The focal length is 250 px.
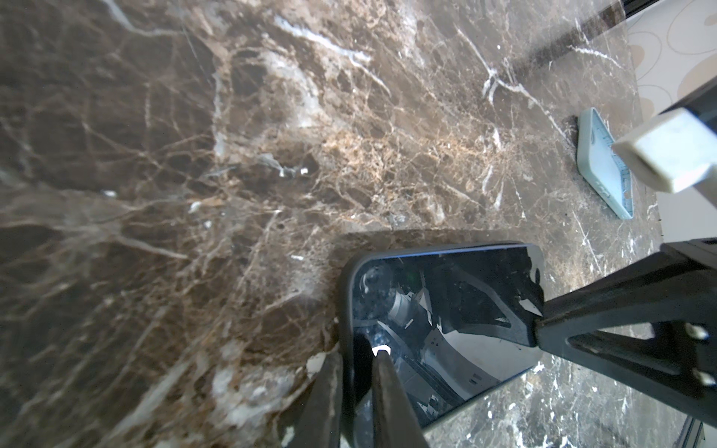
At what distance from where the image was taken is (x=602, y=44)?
0.374m

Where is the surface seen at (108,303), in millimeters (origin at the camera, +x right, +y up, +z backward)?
(-67, -20, -68)

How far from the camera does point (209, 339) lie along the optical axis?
3.11 inches

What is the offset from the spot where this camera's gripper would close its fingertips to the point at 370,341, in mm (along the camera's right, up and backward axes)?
(7, 8, -3)

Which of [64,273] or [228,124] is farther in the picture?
[228,124]

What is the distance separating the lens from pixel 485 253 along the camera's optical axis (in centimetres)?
13.9

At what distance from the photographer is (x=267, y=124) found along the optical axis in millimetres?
96

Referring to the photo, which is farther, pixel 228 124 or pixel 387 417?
pixel 228 124

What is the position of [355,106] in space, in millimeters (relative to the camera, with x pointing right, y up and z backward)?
(0, 52, -119)

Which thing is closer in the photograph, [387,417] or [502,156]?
[387,417]

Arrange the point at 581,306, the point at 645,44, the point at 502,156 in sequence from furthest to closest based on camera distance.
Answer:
the point at 645,44, the point at 502,156, the point at 581,306

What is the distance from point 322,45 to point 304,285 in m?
0.099

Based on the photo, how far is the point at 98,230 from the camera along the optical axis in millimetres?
69

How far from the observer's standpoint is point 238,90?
0.092 meters

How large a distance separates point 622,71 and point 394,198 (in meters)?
0.568

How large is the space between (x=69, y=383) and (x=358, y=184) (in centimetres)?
10.5

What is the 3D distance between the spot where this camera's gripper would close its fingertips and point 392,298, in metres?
0.029

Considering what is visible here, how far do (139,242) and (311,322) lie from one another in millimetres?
60

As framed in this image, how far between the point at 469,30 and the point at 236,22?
0.163 m

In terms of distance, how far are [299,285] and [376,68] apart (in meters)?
0.107

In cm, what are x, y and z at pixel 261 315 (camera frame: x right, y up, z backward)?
(-3.3, -3.0, -8.8)

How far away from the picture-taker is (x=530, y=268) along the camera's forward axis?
16.4 centimetres

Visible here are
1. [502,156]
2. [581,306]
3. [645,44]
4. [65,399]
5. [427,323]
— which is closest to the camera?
[65,399]

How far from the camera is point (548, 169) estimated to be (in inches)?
8.86

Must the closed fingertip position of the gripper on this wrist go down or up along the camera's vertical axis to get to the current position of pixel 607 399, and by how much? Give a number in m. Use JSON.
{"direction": "down", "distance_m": 0.106}

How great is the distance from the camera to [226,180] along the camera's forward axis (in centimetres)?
8.7

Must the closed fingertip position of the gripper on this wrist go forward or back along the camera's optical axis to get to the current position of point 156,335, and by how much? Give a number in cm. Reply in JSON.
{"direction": "back", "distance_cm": 2.2}
